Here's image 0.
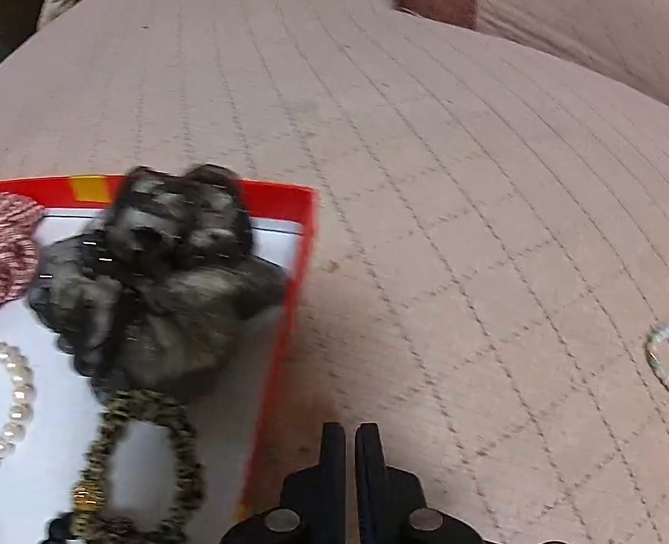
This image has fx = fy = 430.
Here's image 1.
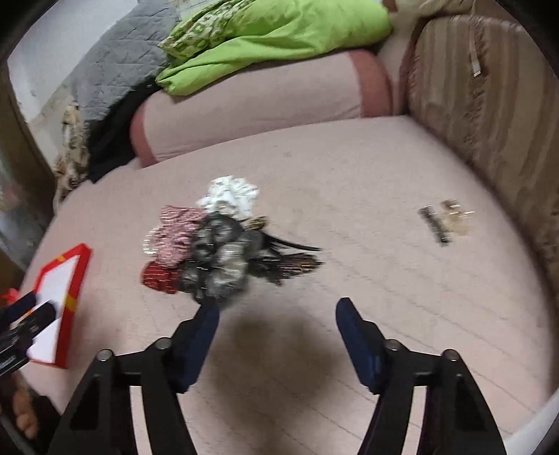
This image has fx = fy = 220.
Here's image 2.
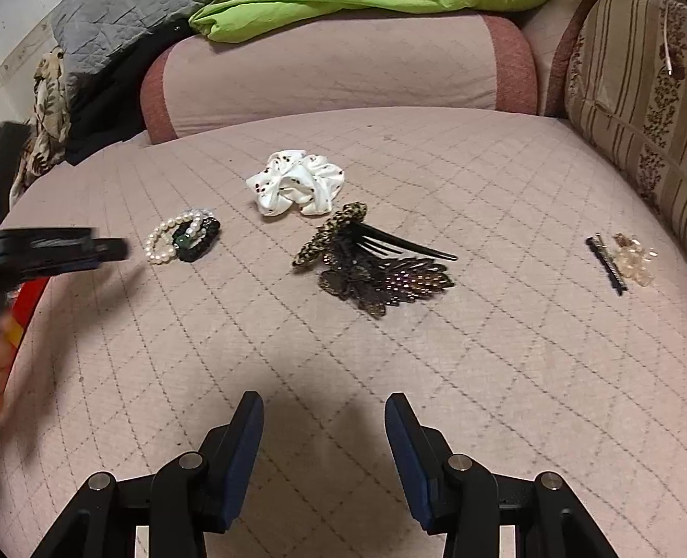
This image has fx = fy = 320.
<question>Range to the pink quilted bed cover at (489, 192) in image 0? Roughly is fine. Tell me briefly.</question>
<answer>Around 9 inches.</answer>
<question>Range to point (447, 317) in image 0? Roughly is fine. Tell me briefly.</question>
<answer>Maybe 7 inches.</answer>
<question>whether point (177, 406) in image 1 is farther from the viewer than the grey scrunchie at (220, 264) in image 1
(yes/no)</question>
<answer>no</answer>
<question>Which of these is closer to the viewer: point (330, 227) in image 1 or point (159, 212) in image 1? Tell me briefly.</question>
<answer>Point (330, 227) in image 1 sits closer.</answer>
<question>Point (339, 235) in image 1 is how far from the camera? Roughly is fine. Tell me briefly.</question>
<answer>It's about 10 inches away.</answer>
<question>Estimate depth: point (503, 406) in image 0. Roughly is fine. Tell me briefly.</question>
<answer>Roughly 6 inches.</answer>
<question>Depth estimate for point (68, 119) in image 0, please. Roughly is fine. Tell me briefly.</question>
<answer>It's about 12 inches away.</answer>
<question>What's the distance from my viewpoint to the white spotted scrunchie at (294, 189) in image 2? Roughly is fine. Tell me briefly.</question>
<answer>It's about 10 inches away.</answer>
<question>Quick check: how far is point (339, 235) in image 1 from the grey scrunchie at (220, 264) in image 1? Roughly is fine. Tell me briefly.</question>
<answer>Close to 6 inches.</answer>
